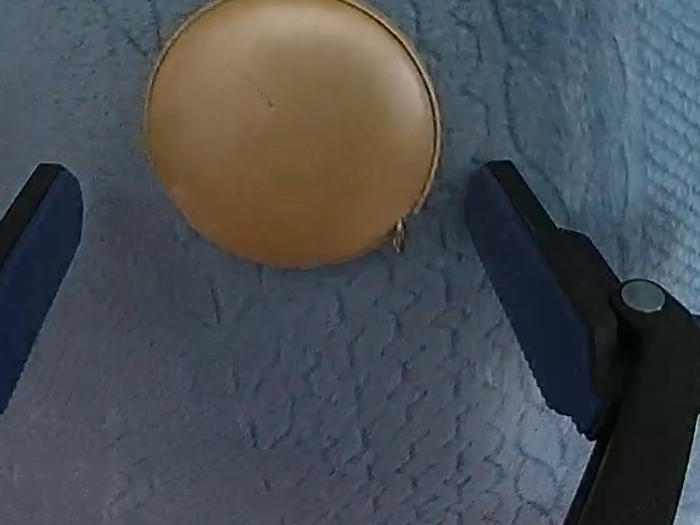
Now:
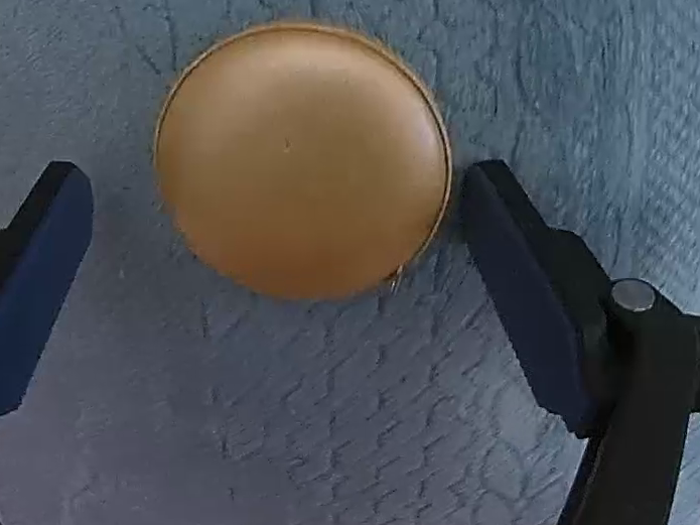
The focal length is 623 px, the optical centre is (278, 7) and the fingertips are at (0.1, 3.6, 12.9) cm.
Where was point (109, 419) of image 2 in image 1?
[135, 418]
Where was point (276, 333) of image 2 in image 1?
[288, 308]
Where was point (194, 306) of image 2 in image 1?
[204, 291]
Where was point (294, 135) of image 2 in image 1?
[276, 92]
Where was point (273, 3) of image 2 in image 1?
out of view
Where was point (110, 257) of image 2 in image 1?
[114, 249]
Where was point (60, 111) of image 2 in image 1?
[56, 104]
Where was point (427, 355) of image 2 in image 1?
[445, 320]
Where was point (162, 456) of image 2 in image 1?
[192, 452]
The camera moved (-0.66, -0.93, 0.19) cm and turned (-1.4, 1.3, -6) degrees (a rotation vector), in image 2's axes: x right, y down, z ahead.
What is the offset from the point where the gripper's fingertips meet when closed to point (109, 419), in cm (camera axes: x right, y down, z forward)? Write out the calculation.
Same point in image 1: (135, 418)
Lens distortion: too large to triangulate
Depth ≈ 13.3 cm
Right of the camera ≈ -4.5 cm
Down from the camera ≈ 10.8 cm
From the fingertips = (right, down, depth) - fingertips = (-4.5, 10.8, 13.3) - (0.1, 3.6, 12.9) = (-4.6, 7.2, 0.4) cm
Is that point where the fingertips would close? no
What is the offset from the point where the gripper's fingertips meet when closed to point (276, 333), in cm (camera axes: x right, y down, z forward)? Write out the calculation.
Same point in image 1: (288, 308)
Lens distortion: too large to triangulate
Depth ≈ 12.1 cm
Right of the camera ≈ -0.1 cm
Down from the camera ≈ 7.0 cm
From the fingertips = (right, down, depth) - fingertips = (-0.1, 7.0, 12.1) - (0.1, 3.6, 12.9) = (-0.2, 3.4, -0.8) cm
Is that point where the fingertips would close? no
